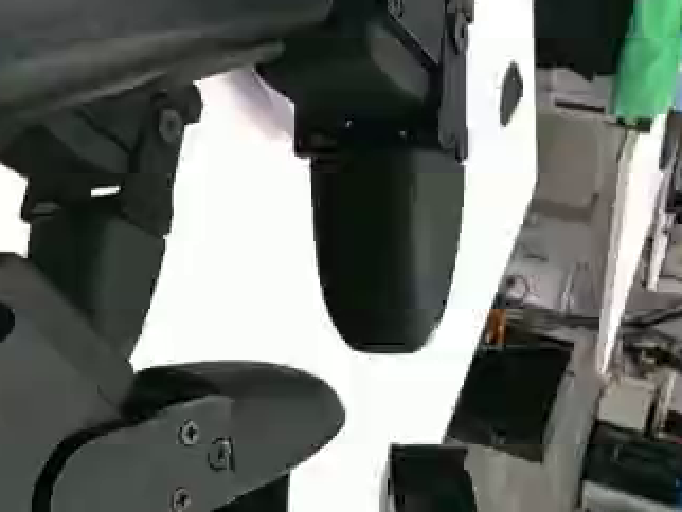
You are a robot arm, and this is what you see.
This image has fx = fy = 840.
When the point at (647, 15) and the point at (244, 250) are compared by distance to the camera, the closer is the point at (244, 250).
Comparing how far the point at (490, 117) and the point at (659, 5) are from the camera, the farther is the point at (659, 5).
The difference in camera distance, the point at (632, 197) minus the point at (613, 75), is 0.237 m.
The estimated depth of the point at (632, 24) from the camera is 0.960 m.
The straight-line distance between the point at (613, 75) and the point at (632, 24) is 0.090 m.
